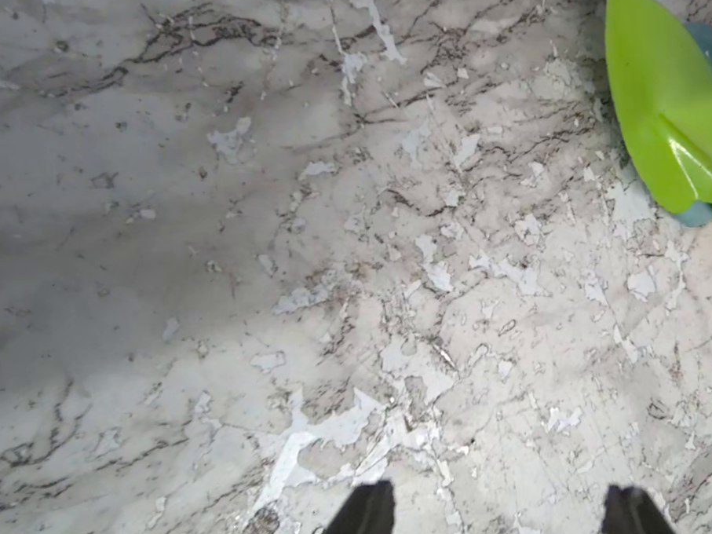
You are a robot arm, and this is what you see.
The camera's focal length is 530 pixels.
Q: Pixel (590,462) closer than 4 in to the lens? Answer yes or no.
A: No.
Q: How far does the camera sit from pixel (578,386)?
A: 221 mm.
